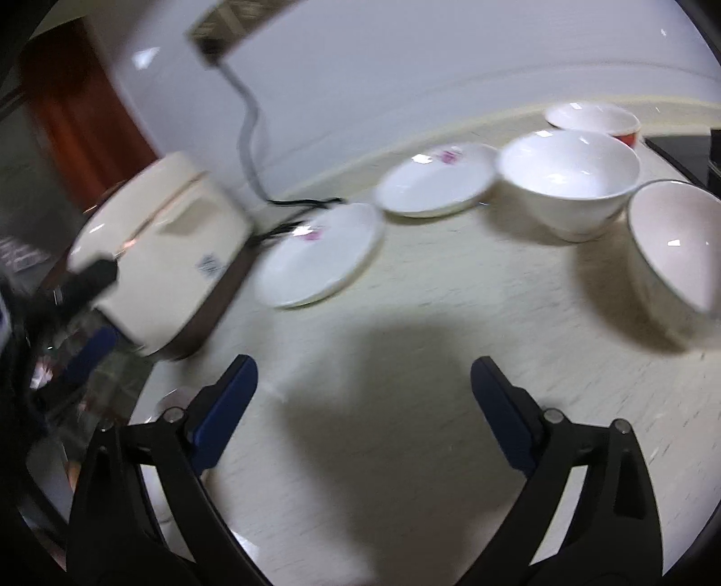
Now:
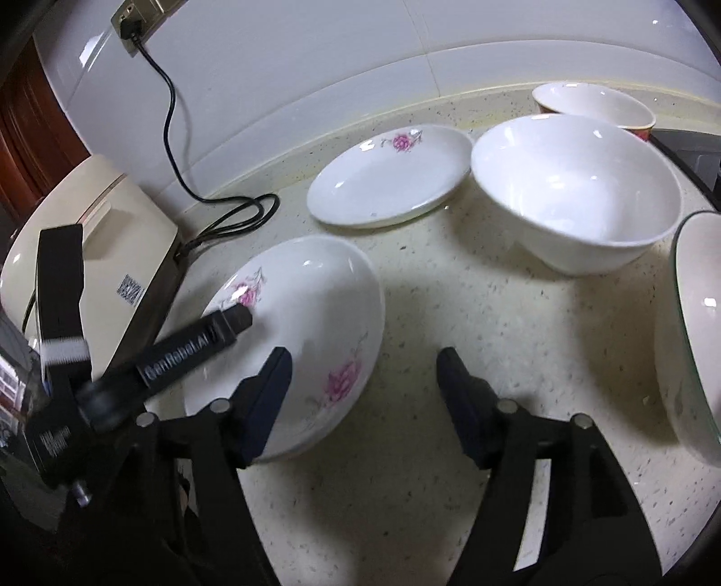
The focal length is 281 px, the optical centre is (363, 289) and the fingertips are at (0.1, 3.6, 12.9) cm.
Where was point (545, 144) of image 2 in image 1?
[553, 152]
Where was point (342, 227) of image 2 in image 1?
[404, 216]
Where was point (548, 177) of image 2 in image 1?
[553, 174]
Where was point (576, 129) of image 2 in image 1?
[572, 139]
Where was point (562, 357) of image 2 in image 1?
[569, 290]
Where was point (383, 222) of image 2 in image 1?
[436, 212]
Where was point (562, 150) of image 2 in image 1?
[565, 157]
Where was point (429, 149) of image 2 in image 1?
[470, 162]
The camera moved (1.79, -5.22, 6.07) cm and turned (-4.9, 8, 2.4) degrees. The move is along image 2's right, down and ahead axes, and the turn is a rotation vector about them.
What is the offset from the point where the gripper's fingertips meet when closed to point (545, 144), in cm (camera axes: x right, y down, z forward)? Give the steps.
In image 1: (553, 152)
Lens distortion: too large to triangulate
Estimated depth: about 15.2 cm
Right of the camera: about 13.3 cm
Down from the camera: about -10.6 cm
From the fingertips = (right, down, depth) - fingertips = (13.3, -10.6, 15.2) - (0.1, 3.6, 12.9) = (13.2, -14.2, 2.3) cm
If I closed now, would that point be between the fingertips? no
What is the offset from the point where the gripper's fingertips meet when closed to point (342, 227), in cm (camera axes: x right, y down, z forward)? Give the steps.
In image 1: (404, 216)
Lens distortion: small
Without the rotation = (404, 216) rotated by (4.9, -8, -2.4) degrees = (361, 190)
Parallax in y = 190 - 227 = -37 px
Pixels from centre = 190 - 289 = -99 px
Depth = (focal length * move down - pixels from centre * move ahead) / parallax = (281 * (-5.22) - (-99) * 6.07) / (-37) = (-1466.82 - (-600.93)) / (-37) = -865.89 / (-37) = 23.4 cm
Right of the camera = (x - centre x) * depth / focal length = (342 - 363) * 23.4 / 281 = -1.7 cm
Down from the camera = (y - centre y) * depth / focal length = (227 - 289) * 23.4 / 281 = -5.2 cm
From the fingertips = (right, down, depth) - fingertips = (-1.7, -5.2, 23.4) - (0.1, 3.6, 12.9) = (-1.8, -8.8, 10.5) cm
If I closed now, would that point be between the fingertips? no
